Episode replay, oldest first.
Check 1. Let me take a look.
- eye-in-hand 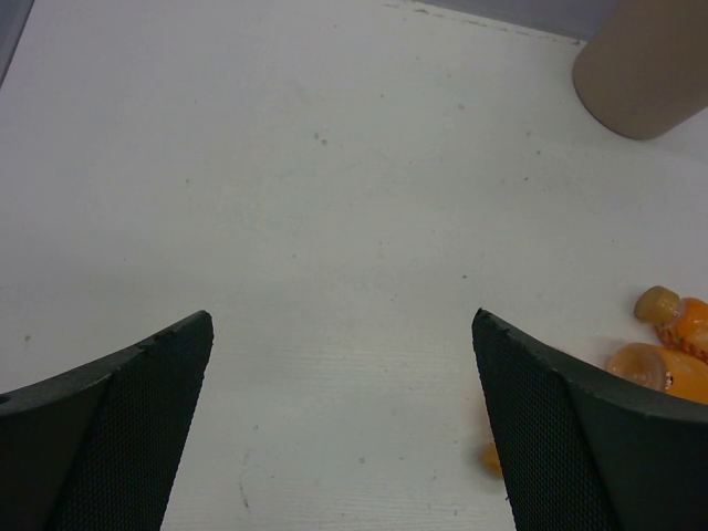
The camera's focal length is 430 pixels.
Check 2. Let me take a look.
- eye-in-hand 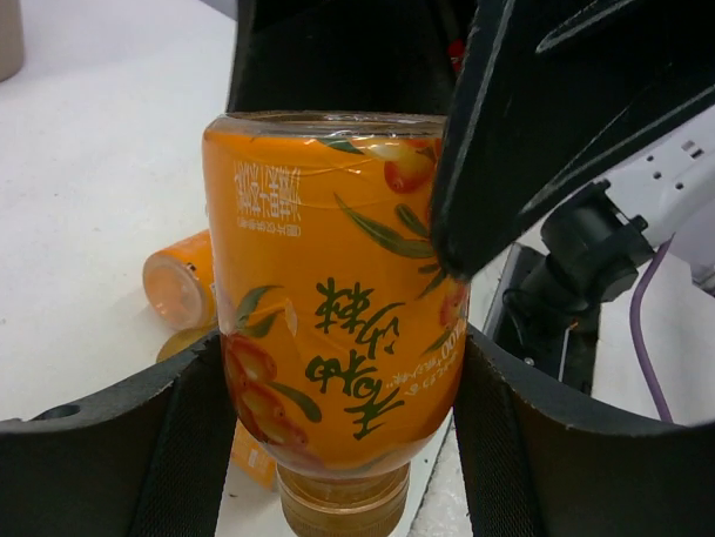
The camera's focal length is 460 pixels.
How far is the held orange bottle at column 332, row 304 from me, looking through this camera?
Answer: 3.5 inches
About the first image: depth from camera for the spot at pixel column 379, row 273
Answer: 16.5 inches
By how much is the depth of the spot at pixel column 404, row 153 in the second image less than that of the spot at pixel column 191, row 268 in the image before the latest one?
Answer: 11.9 inches
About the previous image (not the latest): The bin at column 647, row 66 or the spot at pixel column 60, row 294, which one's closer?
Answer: The spot at pixel column 60, row 294
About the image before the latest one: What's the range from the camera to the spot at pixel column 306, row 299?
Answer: 15.6 inches
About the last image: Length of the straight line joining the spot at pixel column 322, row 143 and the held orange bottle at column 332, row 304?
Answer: 1.2 inches
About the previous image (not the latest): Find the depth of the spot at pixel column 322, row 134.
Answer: 18.0 inches
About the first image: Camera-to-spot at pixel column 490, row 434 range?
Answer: 15.4 inches
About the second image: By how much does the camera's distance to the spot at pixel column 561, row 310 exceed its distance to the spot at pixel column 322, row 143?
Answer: 14.1 inches
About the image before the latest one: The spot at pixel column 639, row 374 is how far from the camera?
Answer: 15.6 inches
